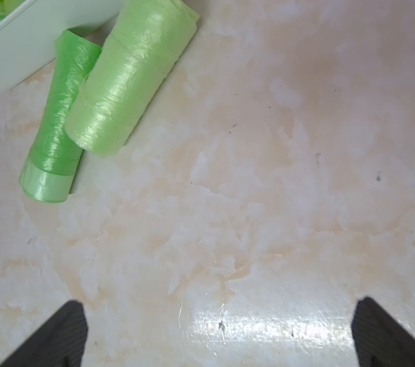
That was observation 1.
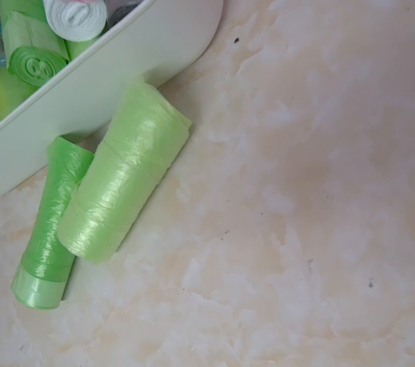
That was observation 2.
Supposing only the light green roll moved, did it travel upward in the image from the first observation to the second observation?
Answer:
no
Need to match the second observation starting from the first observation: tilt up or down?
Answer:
up
